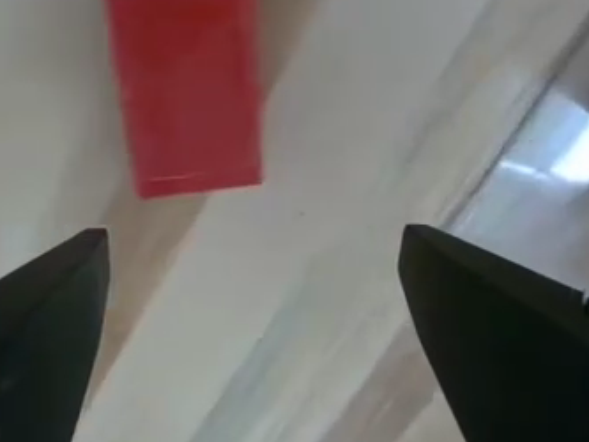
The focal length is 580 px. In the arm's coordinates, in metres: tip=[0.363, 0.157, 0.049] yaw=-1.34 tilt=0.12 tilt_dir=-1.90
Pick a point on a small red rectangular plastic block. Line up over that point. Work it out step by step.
Small red rectangular plastic block: pixel (183, 68)
Going straight down, the gripper lands at: (228, 145)
Gap right in the image: about -0.012 m
Gap up in the image: about 0.022 m
Image right, in the arm's axes = (cos(yaw), sin(yaw)) = (cos(-1.34), sin(-1.34)) = (0.229, -0.973)
Image up, in the arm's axes = (-sin(yaw), cos(yaw)) = (0.973, 0.229)
Move = gap right * image right + gap up * image up = -0.012 * (0.229, -0.973) + 0.022 * (0.973, 0.229) = (0.019, 0.017) m
Target = tip + move = (0.363, 0.157) + (0.019, 0.017) = (0.382, 0.174) m
Distance to move = sqrt(0.019^2 + 0.017^2) = 0.025 m
Already lined up (within 0.02 m)? 0.025 >= 0.02, so no
